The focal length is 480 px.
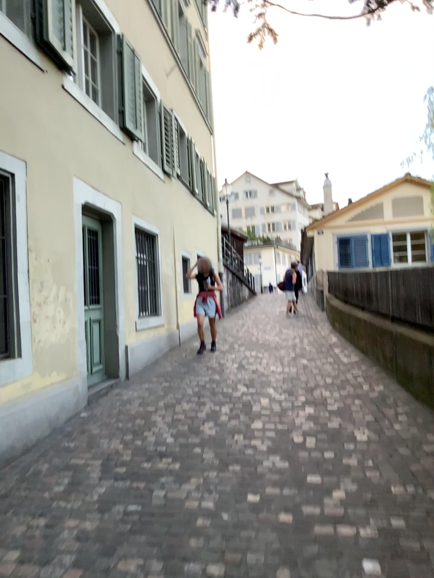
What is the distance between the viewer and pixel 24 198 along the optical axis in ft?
12.6

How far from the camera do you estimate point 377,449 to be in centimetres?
356

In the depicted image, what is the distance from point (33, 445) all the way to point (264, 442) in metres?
1.82

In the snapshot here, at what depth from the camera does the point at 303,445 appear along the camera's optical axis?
3846mm

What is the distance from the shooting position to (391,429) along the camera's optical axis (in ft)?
13.2

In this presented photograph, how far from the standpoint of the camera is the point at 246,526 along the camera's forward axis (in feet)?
8.48

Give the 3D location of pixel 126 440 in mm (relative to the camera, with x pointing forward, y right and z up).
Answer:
(3902, -726, -1281)

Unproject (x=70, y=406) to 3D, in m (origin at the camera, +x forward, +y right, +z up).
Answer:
(4.53, -1.38, -1.17)

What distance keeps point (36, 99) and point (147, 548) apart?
3.52 m

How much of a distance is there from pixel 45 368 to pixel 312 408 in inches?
102

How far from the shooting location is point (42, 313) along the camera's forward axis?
13.5 feet

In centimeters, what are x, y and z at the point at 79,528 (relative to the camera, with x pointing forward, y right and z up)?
(257, -73, -131)

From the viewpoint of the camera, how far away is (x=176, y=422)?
14.4 feet

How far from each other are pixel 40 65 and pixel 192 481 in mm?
3577

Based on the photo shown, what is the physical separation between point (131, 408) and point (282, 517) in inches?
99.6

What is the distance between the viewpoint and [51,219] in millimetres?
4309

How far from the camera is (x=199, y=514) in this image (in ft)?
8.85
